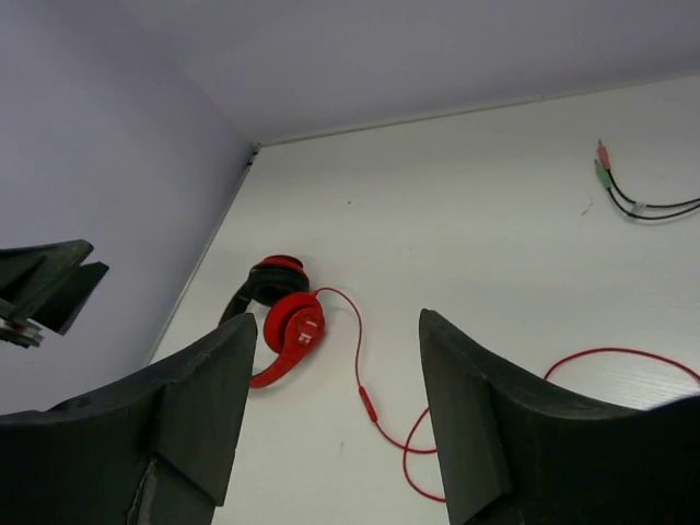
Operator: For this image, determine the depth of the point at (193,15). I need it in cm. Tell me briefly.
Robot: The z-distance from the camera to the point at (193,15) is 71.0 cm.
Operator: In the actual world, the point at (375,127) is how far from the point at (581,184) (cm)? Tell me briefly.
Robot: The Euclidean distance from the point at (375,127) to the point at (581,184) measures 38.1 cm.
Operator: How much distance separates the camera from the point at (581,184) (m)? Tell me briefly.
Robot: The point at (581,184) has a depth from the camera of 0.500 m.
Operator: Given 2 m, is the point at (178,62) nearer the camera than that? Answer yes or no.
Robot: Yes.
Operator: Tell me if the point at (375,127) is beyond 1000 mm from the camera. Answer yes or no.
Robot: No.
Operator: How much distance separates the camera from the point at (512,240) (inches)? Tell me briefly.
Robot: From where the picture was taken, the point at (512,240) is about 20.1 in away.
